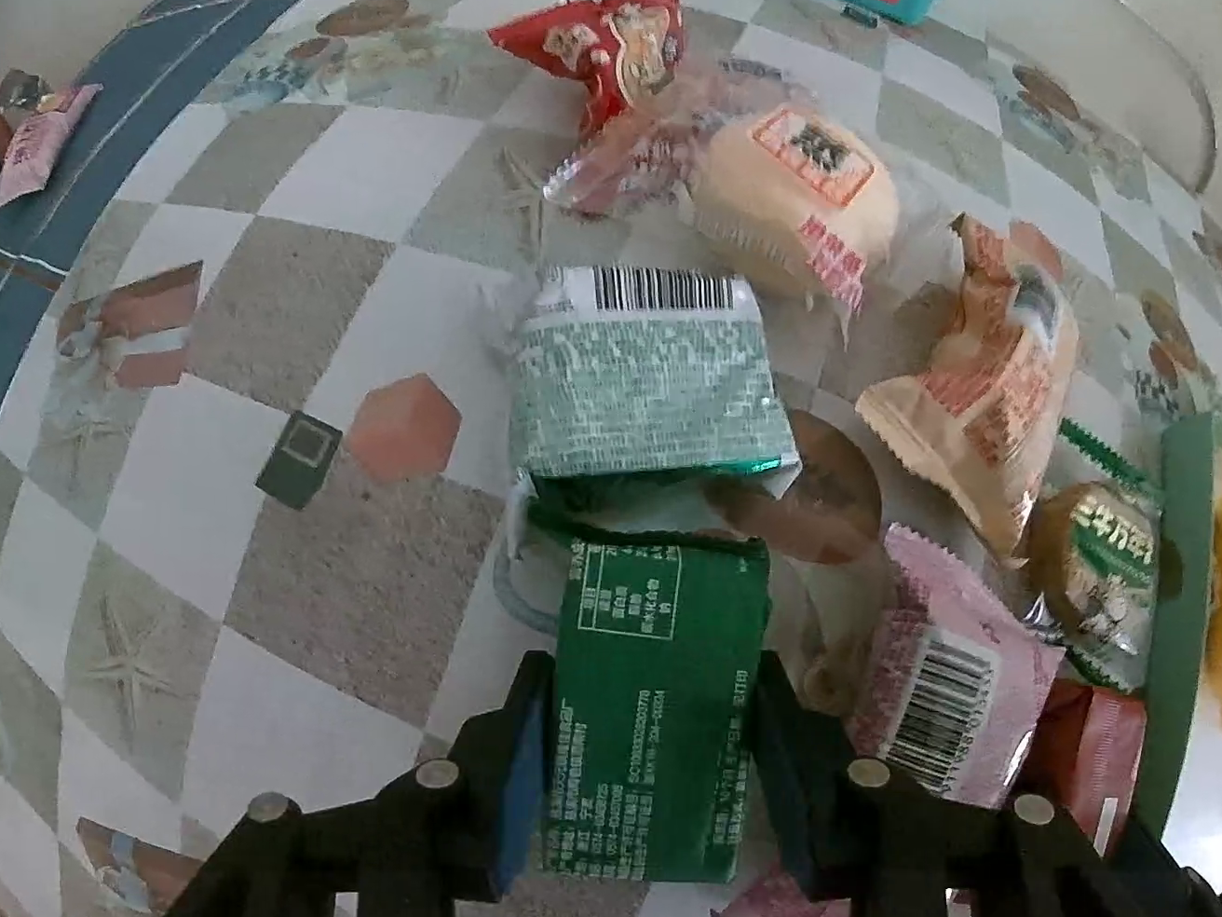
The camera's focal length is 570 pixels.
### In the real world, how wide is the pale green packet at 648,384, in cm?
About 5.8 centimetres.

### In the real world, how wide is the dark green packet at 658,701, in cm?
About 3.6 centimetres.

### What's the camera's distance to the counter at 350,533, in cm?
Somewhere near 13.3 centimetres.

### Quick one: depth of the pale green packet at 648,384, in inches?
It's 4.7 inches away.

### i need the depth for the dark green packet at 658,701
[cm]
Close to 10.2 centimetres.

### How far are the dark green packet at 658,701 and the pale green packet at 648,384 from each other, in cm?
I'd say 6.4 centimetres.

